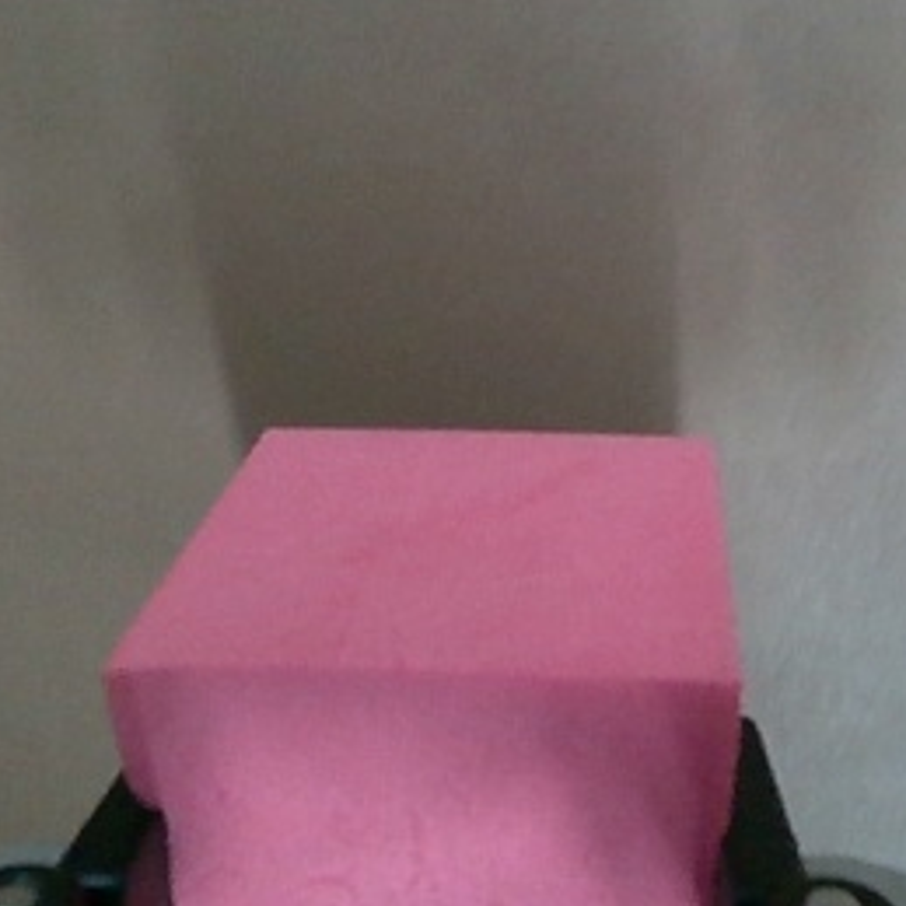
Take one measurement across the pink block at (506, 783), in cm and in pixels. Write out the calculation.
Actual size ~ 5.7 cm
Edge pixels: (131, 783), (729, 783)
Size in the image = 729 - 131 = 598 px
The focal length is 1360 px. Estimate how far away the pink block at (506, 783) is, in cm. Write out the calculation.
Distance from the camera = focal length * actual size / size in the image = 1360 * 5.7 / 598 = 13.0 cm
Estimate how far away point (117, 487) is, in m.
0.220
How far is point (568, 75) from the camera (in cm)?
19.6
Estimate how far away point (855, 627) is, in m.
0.209
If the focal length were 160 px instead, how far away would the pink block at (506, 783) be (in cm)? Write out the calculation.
Distance from the camera = focal length * actual size / size in the image = 160 * 5.7 / 598 = 1.5 cm
